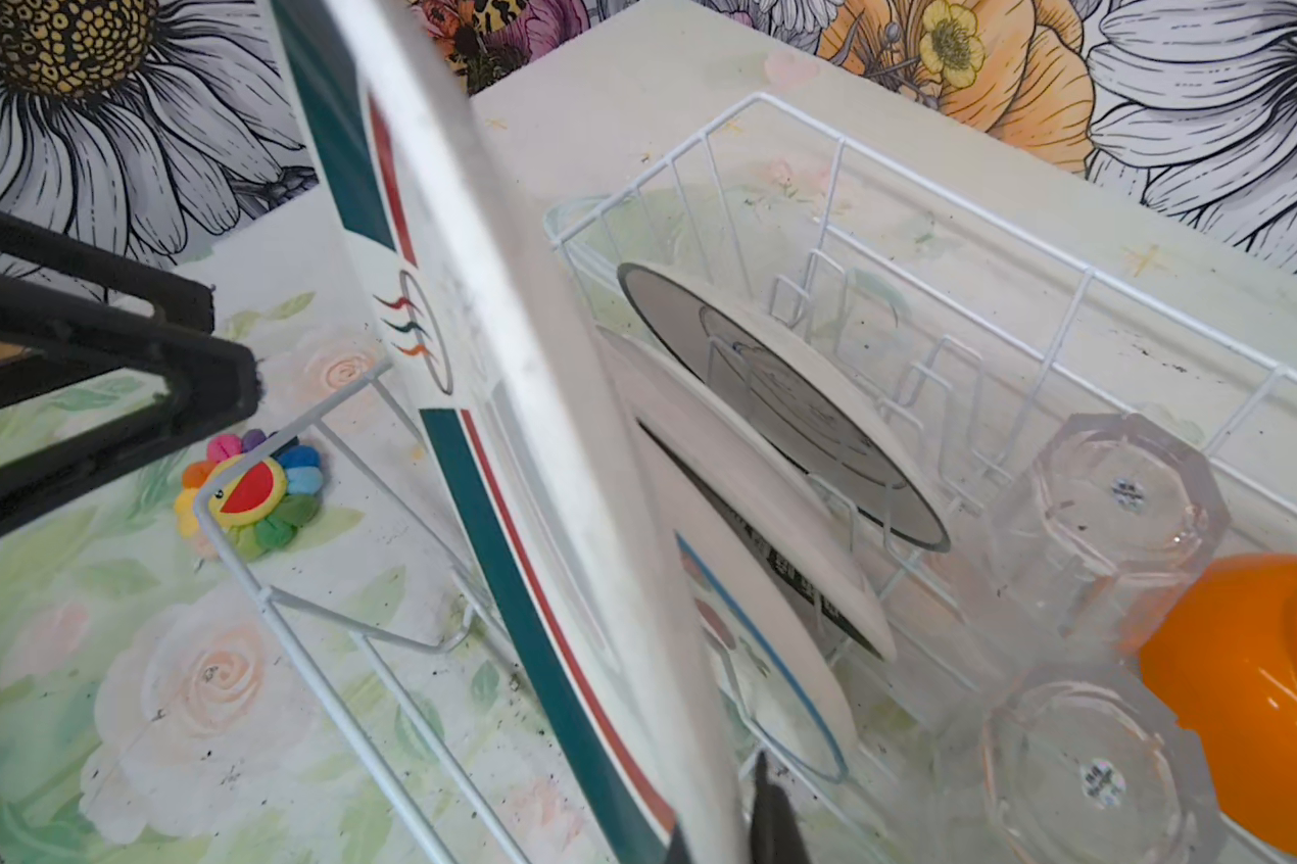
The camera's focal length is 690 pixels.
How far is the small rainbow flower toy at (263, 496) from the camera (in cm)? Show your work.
True span ≈ 7.3 cm
Opposite edges: (183, 474), (318, 511)
Apparent span = √((318 − 183)² + (511 − 474)²) = 140 px
Distance from the camera = focal length × true span / apparent span = 690 × 7.3 / 140 = 36.0 cm
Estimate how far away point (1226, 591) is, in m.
0.281
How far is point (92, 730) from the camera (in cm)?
32.5
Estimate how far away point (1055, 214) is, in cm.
49.9
